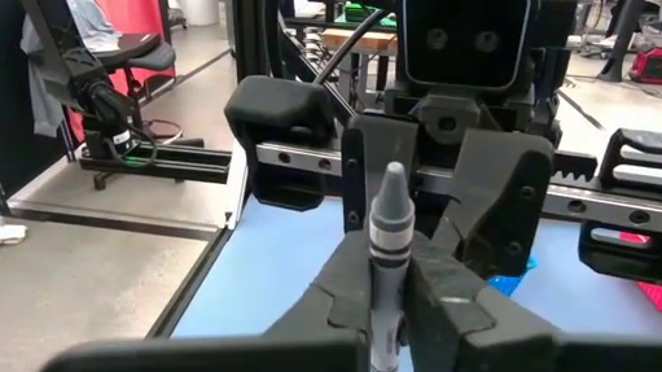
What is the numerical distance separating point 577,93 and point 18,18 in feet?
13.370

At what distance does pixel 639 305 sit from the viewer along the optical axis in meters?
0.436

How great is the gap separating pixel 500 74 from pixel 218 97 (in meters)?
3.329

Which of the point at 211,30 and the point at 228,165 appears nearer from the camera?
the point at 228,165

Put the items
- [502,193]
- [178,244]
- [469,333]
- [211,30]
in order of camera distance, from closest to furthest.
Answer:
1. [469,333]
2. [502,193]
3. [178,244]
4. [211,30]

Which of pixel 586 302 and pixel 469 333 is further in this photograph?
pixel 586 302

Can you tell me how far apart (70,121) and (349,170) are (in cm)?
250.2

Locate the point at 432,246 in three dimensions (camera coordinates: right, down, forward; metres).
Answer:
(0.023, 0.014, 0.096)

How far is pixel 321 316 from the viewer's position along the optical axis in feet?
0.215

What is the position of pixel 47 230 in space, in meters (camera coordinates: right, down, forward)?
(-1.231, 0.192, 1.864)

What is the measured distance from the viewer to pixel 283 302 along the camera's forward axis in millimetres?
432

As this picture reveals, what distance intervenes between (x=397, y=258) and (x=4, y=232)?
2172 millimetres

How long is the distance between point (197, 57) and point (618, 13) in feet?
13.294

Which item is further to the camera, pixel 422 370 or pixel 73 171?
pixel 73 171

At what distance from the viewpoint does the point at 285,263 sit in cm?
48.6

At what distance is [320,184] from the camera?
0.207 metres

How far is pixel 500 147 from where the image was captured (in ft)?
0.471

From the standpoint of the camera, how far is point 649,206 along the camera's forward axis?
0.147 m

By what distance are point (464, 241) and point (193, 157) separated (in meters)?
0.617

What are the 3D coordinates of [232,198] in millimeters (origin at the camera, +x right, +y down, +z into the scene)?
(-126, 17, 550)

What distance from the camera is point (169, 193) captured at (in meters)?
2.177

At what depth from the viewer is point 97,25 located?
207.1cm

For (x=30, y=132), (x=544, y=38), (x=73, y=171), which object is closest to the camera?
(x=544, y=38)
